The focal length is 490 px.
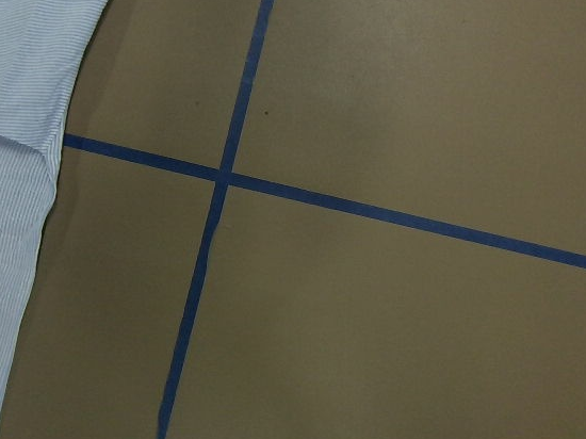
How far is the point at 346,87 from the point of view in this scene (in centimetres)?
39.2

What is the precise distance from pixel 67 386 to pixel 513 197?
0.379 meters

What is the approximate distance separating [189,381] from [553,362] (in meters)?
0.289

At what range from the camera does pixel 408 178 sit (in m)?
0.392

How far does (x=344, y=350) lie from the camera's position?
386 mm

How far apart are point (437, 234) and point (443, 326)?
0.073 meters

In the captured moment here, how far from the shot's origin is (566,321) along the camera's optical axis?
39.3cm

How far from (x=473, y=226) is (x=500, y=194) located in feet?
0.109

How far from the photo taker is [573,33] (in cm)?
40.0

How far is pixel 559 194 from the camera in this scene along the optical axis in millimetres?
396

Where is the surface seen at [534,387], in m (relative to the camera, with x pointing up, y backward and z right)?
(-0.134, -0.391, 0.192)

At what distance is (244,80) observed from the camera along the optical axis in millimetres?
389

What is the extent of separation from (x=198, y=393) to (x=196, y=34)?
0.281 meters

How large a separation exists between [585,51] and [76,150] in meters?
0.412

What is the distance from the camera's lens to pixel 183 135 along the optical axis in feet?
1.267

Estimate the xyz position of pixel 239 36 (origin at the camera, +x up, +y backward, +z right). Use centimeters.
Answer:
(14.4, -39.0, -4.2)

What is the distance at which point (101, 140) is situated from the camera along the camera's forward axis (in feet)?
1.261

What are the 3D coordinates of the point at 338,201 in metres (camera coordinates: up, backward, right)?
(0.014, -0.389, 0.036)
